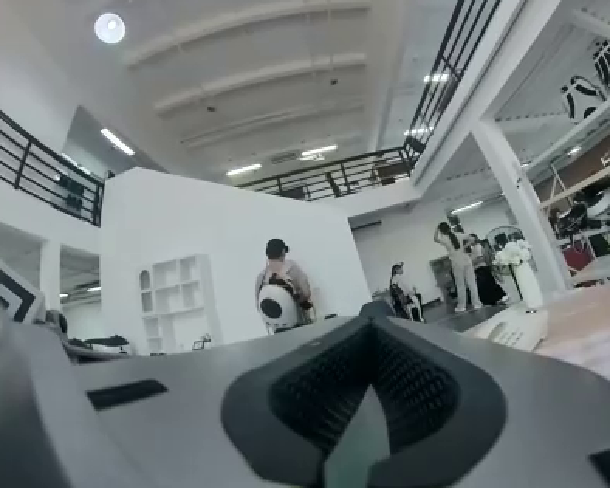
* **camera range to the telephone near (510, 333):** 0.44 metres
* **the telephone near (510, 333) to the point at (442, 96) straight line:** 3.83 metres
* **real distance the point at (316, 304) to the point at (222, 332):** 1.29 metres
